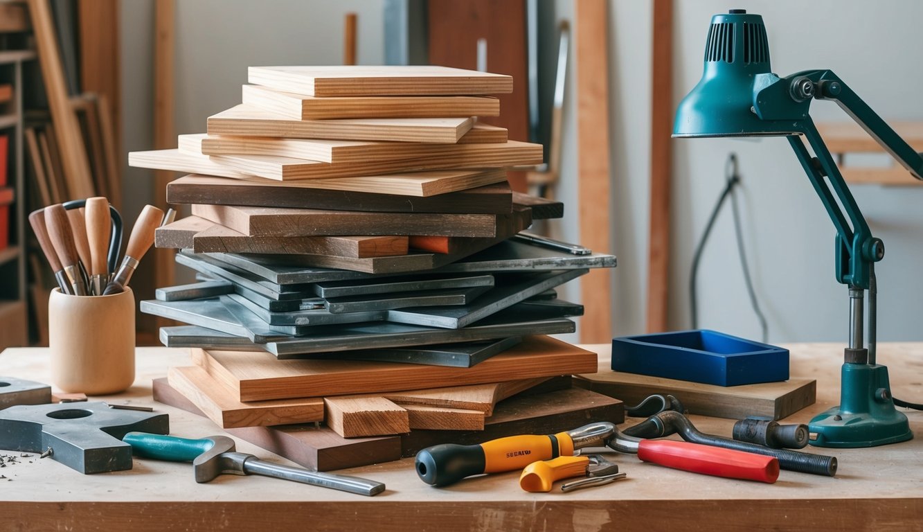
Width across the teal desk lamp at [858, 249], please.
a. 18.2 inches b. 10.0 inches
b. 10.0 inches

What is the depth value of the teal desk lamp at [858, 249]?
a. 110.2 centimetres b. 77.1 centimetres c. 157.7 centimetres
c. 157.7 centimetres

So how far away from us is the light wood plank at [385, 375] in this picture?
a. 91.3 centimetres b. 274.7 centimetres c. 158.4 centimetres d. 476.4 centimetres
c. 158.4 centimetres

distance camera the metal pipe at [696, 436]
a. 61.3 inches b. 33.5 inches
a. 61.3 inches

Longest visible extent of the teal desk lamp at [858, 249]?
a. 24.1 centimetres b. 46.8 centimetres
b. 46.8 centimetres

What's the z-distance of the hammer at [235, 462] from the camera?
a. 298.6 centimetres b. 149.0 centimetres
b. 149.0 centimetres

